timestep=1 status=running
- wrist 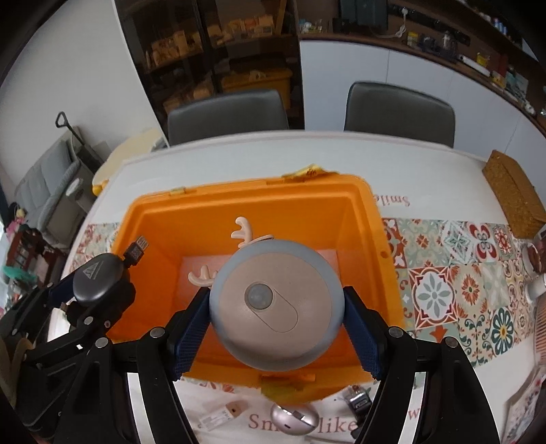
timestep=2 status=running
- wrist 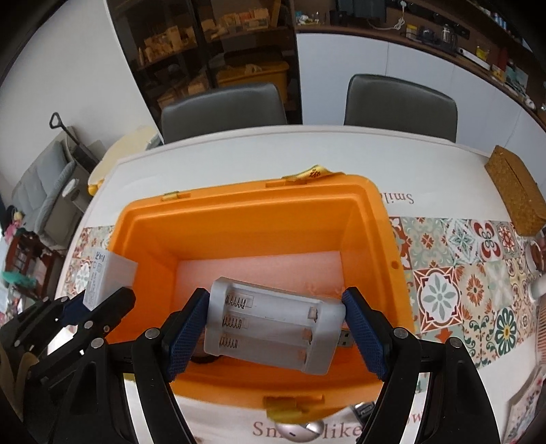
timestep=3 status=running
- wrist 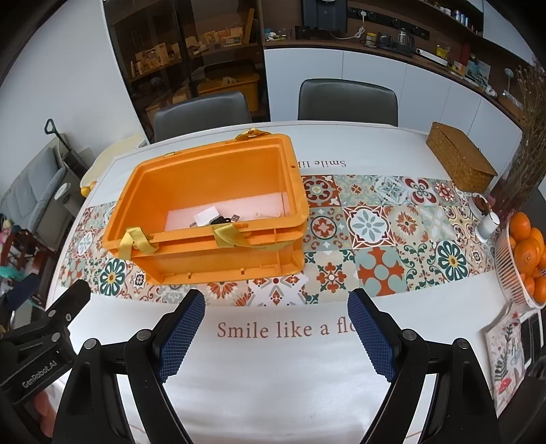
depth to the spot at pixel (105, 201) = 507 mm.
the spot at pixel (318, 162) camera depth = 504 mm.
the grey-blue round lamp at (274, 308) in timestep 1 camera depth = 89 mm.
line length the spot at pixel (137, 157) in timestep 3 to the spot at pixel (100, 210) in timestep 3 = 253 mm.
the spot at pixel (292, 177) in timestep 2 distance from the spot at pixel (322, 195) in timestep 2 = 38 mm.
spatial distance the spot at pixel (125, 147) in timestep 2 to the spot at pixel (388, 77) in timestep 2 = 1598 mm.
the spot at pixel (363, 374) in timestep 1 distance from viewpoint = 112 mm.
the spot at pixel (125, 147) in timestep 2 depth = 1142 mm.
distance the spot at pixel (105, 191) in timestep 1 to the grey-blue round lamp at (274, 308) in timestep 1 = 743 mm.
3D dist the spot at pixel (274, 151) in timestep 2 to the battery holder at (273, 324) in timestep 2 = 419 mm.
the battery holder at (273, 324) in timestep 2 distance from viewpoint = 109 mm.
